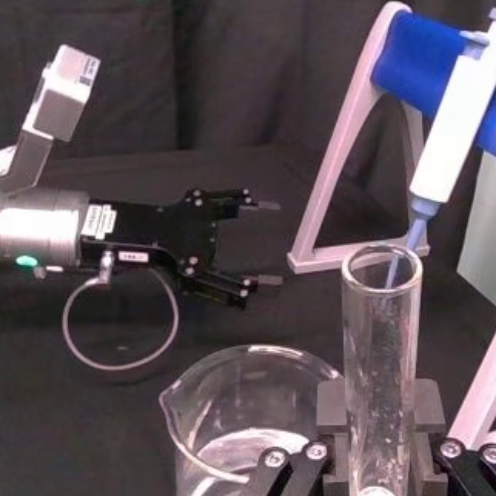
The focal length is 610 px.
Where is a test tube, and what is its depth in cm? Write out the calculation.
Position in the image: (379, 308)
Opposite edges: (345, 383), (413, 383)
Span in the image = 413 - 345 = 68 px
Physical span: about 1.5 cm
Depth = focal length * physical span / span in the image = 610 * 1.5 / 68 = 13.5 cm
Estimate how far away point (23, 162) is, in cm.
38.3
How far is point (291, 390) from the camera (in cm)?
34.9
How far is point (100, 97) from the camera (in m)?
0.811
